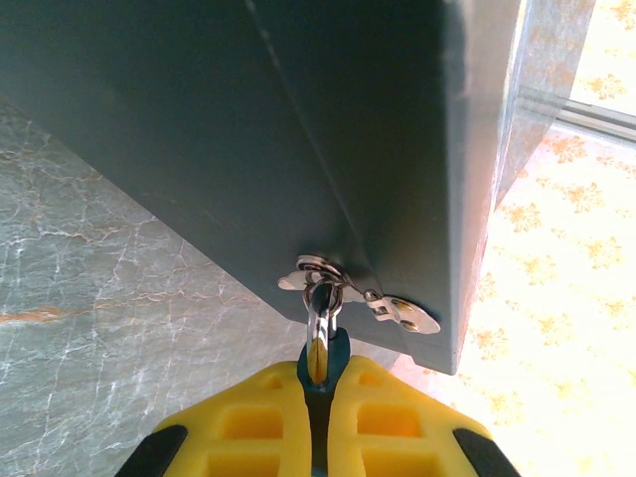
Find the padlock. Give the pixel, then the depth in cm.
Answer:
[336,353], 8.5 cm

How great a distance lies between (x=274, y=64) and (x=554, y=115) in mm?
692

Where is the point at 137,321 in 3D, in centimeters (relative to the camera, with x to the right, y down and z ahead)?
(-7.6, 3.6, 16.8)

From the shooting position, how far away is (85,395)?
0.17 meters

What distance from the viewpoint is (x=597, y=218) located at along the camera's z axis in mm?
619

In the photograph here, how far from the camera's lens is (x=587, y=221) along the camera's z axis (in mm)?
624

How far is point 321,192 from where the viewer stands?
0.06m

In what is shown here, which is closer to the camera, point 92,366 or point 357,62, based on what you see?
point 357,62

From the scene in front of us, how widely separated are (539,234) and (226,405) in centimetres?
69.8

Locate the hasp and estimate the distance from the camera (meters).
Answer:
(402,313), 0.098 meters

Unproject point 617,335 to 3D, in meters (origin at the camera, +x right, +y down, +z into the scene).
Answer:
(0.443, 0.140, 0.563)

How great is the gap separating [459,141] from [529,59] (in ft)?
1.39

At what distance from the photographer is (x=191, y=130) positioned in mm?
60

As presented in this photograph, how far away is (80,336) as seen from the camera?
150 mm

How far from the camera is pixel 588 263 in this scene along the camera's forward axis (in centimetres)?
60.5

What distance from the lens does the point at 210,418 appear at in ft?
0.22

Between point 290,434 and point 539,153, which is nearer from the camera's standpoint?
point 290,434

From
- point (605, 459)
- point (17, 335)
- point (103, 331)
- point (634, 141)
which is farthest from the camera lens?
point (634, 141)
